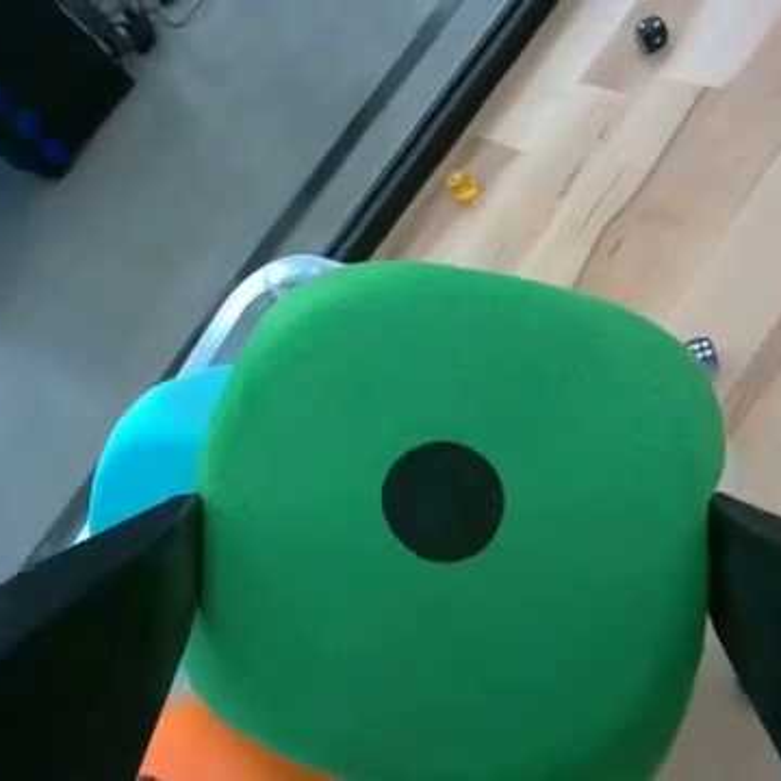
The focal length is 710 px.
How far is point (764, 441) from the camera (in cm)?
29.9
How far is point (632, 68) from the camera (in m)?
0.41
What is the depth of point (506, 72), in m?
0.46
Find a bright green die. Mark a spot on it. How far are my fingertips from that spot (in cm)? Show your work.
Where the fingertips would meet: pixel (453, 520), depth ≈ 11.0 cm
Bright green die: pixel (458, 500), depth ≈ 9.8 cm
Forward = object depth - fingertip depth = 9.8 - 11.0 = -1.2 cm
Right of the fingertips ≈ 0.0 cm
Down from the fingertips ≈ -0.5 cm
Total distance = √(forward² + right² + down²) = √((-1.2)² + 0.0² + (-0.5)²) = 1.3 cm
